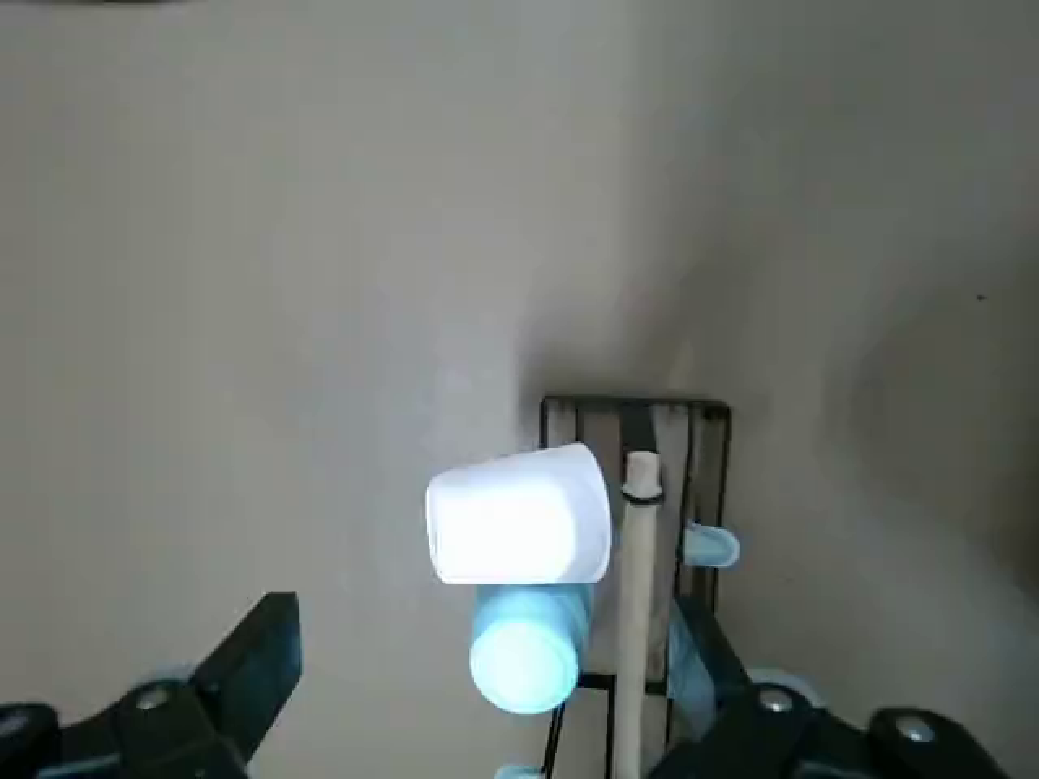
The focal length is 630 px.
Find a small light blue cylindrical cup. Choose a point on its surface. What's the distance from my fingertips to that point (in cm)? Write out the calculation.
Where the fingertips would meet: at (489, 602), depth ~ 15.6 cm
Small light blue cylindrical cup: at (528, 628), depth ~ 31.7 cm
Forward = object depth - fingertip depth = 31.7 - 15.6 = 16.1 cm
Right of the fingertips ~ 1.1 cm
Down from the fingertips ~ 6.5 cm
Straight-line distance = sqrt(forward**2 + right**2 + down**2) = sqrt(16.1**2 + 1.1**2 + 6.5**2) = 17.4 cm
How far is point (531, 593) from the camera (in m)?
0.33
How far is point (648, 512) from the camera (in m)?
0.28
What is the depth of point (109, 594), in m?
0.55
